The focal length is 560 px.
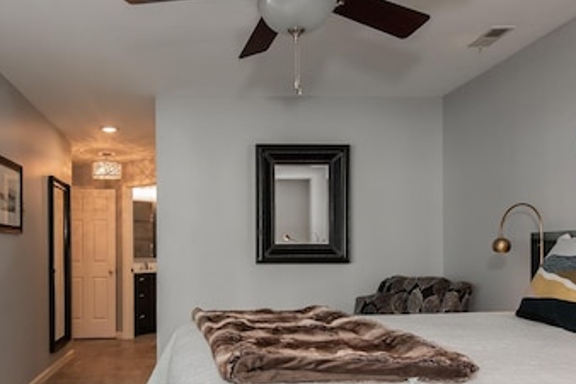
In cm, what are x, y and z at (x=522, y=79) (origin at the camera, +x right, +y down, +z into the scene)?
(143, -68, 376)

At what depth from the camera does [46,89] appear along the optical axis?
13.4 ft

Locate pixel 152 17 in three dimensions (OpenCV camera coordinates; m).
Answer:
(-0.72, -0.90, 2.94)

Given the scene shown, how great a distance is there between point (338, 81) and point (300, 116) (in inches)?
19.5

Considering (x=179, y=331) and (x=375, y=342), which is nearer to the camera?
(x=375, y=342)

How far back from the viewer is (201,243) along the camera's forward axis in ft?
14.3

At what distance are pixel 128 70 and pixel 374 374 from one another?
118 inches

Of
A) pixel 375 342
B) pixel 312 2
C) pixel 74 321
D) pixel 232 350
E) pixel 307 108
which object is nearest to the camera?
pixel 232 350

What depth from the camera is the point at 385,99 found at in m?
4.76

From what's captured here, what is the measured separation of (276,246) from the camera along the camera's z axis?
14.5 feet

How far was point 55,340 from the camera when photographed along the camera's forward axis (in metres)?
5.07

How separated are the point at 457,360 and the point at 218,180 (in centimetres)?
325

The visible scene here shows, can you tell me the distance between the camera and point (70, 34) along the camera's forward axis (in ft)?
10.2

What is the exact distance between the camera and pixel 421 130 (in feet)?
15.7

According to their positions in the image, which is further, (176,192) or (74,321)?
(74,321)

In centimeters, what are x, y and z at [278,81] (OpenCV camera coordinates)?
(-9, -80, 421)

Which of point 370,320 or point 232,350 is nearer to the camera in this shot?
point 232,350

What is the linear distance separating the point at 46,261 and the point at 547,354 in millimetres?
4340

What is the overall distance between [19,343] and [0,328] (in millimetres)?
477

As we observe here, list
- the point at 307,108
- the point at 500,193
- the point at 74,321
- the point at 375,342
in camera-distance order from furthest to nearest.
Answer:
the point at 74,321
the point at 307,108
the point at 500,193
the point at 375,342

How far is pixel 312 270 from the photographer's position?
4.50m

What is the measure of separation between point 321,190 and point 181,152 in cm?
116

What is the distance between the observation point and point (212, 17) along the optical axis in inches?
118
